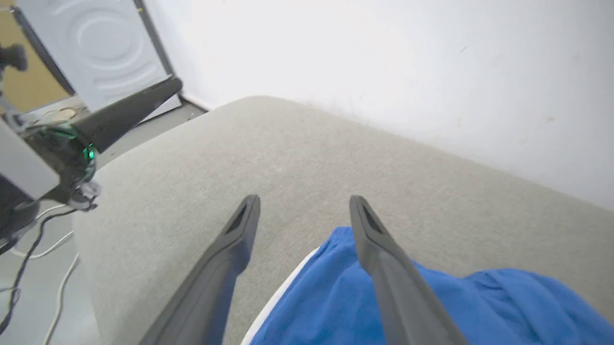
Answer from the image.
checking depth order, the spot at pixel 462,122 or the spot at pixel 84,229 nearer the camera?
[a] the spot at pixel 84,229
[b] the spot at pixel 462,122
a
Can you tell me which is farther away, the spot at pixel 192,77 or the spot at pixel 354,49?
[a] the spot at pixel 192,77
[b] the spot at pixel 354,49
a
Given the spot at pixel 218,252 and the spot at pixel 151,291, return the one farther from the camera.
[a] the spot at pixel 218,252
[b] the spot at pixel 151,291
b
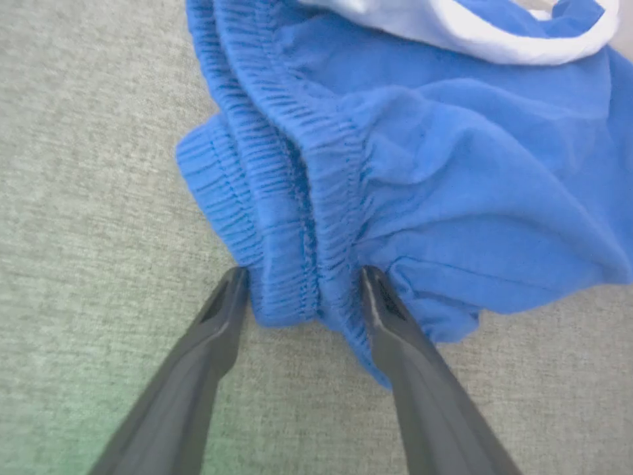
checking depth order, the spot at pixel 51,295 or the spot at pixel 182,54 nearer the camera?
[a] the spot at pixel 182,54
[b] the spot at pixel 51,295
b
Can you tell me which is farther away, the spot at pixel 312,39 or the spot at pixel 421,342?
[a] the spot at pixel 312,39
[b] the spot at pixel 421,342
a
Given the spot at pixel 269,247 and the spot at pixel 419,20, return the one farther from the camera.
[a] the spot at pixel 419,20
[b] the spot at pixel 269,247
a
